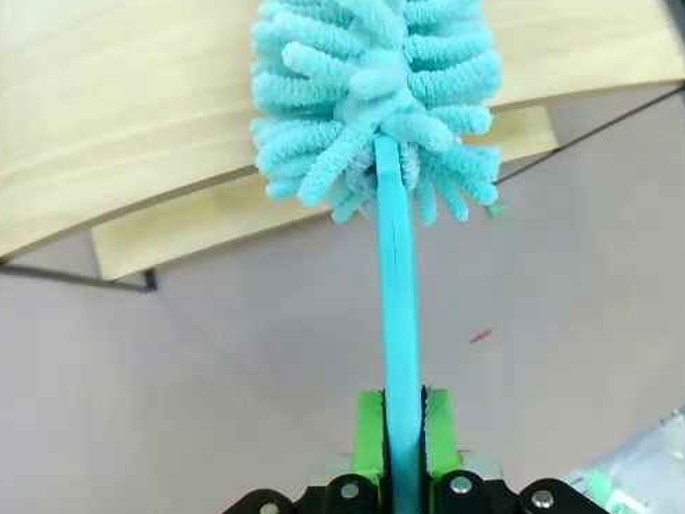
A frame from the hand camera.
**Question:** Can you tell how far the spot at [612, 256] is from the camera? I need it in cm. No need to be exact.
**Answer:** 59 cm.

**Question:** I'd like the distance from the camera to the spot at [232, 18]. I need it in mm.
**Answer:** 201 mm.

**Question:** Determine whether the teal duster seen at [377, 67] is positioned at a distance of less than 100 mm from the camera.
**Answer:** Nope.

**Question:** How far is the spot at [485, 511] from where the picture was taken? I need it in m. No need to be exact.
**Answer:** 0.09 m.

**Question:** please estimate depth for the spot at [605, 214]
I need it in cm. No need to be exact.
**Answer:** 60 cm.

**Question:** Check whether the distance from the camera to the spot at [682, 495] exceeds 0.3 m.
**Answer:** Yep.

